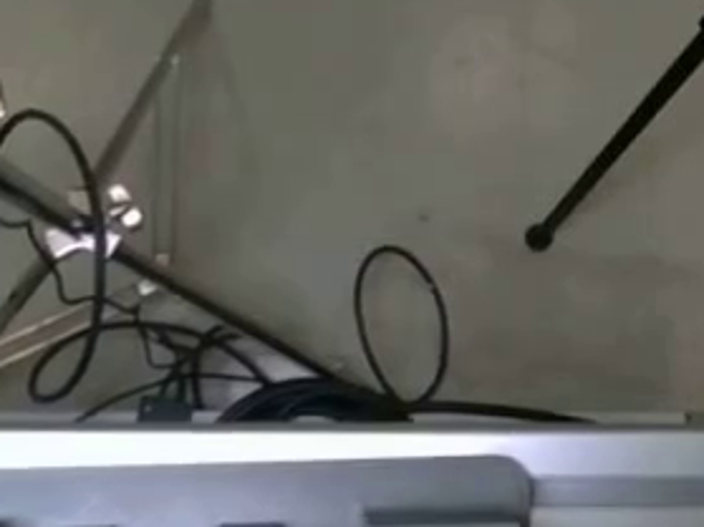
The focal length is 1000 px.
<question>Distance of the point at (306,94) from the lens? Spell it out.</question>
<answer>one hundred seventeen centimetres</answer>
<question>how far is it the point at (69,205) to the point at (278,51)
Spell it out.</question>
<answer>fifty-one centimetres</answer>
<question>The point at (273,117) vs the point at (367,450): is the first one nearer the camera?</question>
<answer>no</answer>
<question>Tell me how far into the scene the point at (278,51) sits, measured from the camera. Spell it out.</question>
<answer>one hundred eighteen centimetres</answer>
